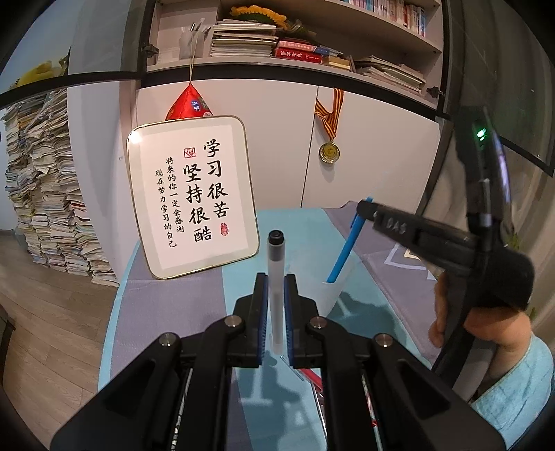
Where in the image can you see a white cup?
(338, 291)

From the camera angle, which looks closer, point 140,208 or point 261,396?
point 261,396

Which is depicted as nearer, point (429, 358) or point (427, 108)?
point (429, 358)

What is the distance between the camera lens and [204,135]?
298 mm

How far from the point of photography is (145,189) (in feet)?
0.875

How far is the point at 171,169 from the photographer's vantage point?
28.2cm

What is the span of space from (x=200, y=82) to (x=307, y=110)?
307 millimetres

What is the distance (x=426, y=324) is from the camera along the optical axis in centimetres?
25.9

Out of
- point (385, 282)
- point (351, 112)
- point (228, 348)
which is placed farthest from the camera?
point (351, 112)

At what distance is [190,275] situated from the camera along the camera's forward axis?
314 millimetres

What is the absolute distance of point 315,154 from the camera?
0.613 metres

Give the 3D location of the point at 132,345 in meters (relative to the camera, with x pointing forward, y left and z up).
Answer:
(0.196, 0.191, -0.156)

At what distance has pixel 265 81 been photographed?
1.542 feet

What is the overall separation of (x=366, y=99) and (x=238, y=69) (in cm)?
38.4

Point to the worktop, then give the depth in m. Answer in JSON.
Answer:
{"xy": [167, 312], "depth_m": 0.251}

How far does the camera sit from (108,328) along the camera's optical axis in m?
0.203

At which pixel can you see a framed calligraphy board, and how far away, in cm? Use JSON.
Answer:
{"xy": [194, 196], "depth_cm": 30.5}

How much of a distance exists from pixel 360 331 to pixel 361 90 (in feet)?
2.109

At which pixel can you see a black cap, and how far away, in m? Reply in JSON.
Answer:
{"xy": [276, 237], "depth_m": 0.105}

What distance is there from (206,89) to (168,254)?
43.5 centimetres

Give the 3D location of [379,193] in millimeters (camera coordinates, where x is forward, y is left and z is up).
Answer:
(723, -375, 123)
